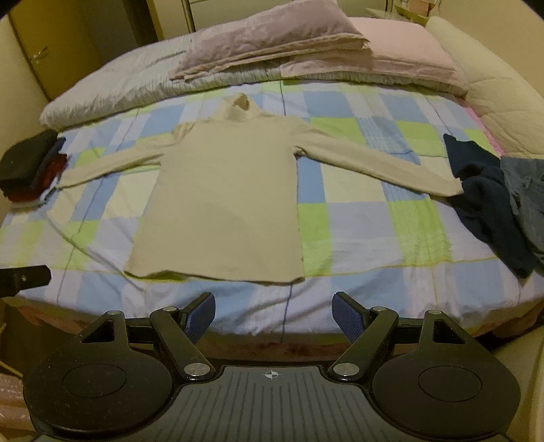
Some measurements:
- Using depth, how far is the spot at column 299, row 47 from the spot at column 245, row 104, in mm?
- 318 millimetres
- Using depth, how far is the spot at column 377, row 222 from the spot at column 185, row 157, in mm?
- 531 millimetres
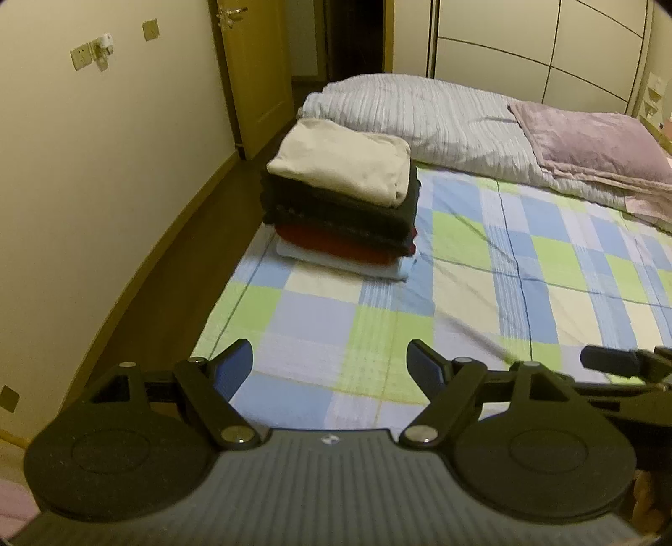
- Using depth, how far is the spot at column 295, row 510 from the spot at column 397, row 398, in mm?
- 467 millimetres
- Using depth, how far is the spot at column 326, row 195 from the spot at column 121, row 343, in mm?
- 1191 millimetres
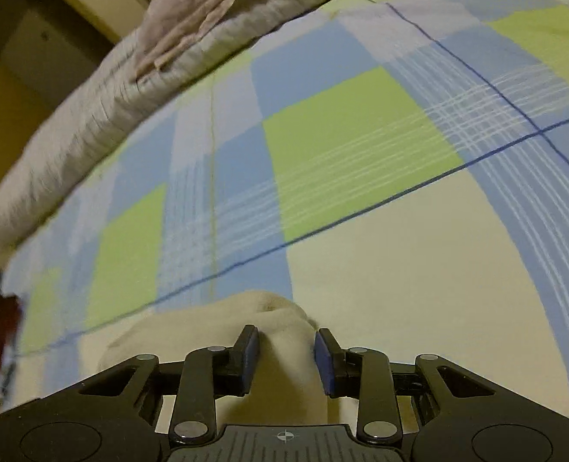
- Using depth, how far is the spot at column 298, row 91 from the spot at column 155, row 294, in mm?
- 271 millimetres
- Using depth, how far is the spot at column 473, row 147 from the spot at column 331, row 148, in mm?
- 123 millimetres
